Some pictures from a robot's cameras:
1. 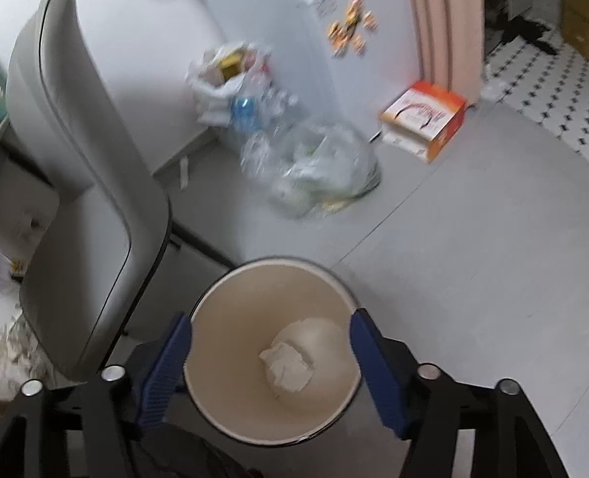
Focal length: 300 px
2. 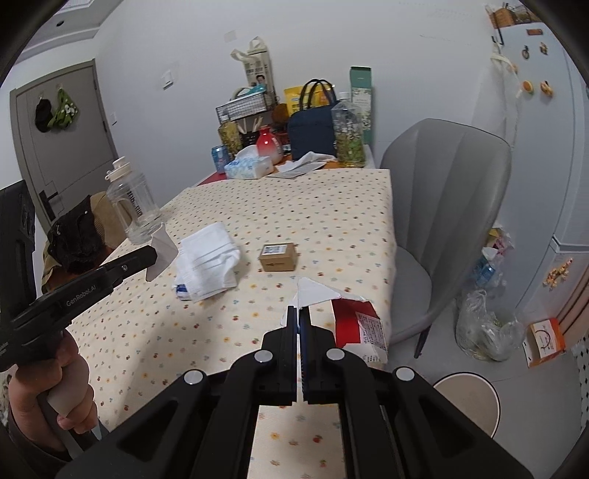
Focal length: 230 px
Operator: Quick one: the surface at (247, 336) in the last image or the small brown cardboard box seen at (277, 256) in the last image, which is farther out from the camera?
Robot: The small brown cardboard box seen at (277, 256) in the last image, it's more distant.
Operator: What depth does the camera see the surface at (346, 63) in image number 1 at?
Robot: 707mm or so.
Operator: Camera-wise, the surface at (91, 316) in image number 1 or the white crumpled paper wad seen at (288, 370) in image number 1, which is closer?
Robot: I'd say the surface at (91, 316) in image number 1.
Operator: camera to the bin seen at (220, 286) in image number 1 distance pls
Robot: Looks like 403mm.
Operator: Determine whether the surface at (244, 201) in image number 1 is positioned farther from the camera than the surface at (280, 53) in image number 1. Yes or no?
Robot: yes
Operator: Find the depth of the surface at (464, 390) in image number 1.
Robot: The camera is 70mm from the surface at (464, 390) in image number 1.
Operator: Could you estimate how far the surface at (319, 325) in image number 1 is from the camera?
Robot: 554mm or so.
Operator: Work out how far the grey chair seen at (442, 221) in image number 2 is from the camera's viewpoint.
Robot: It's roughly 559mm from the lens.
